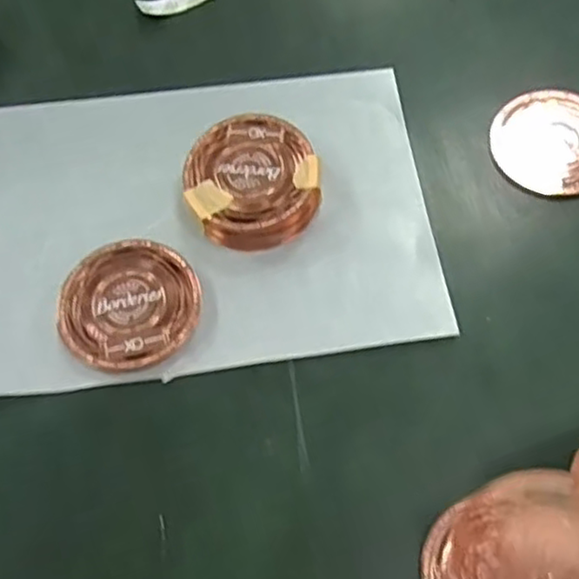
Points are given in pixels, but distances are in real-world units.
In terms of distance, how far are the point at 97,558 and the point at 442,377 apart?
15.5 centimetres

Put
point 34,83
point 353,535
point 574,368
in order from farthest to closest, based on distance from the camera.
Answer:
point 34,83, point 574,368, point 353,535

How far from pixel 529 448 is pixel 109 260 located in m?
0.196

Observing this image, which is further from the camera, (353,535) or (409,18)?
(409,18)

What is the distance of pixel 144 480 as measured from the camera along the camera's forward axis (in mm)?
276

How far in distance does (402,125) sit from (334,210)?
6.1 cm

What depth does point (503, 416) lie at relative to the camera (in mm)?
284

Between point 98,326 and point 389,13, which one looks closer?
point 98,326

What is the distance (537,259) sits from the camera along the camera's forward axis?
31.4 centimetres

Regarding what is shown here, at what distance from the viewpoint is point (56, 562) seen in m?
0.262

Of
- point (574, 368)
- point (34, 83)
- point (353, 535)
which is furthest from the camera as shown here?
point (34, 83)

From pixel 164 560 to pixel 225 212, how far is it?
0.146 m

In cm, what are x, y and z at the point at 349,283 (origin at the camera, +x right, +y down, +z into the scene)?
(2.7, -0.3, 31.2)

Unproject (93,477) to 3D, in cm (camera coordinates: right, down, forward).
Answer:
(-7.8, 7.5, 27.5)

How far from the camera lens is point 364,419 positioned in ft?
0.935

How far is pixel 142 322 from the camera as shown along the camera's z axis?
29.9cm

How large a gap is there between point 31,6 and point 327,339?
260 mm

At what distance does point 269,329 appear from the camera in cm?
30.2

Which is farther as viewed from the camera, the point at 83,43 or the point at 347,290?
the point at 83,43

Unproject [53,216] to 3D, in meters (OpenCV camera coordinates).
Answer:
(-0.112, -0.034, 0.332)

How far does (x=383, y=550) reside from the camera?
263 mm

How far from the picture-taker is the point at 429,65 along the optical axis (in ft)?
1.193

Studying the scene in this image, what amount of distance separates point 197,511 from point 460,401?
0.381ft
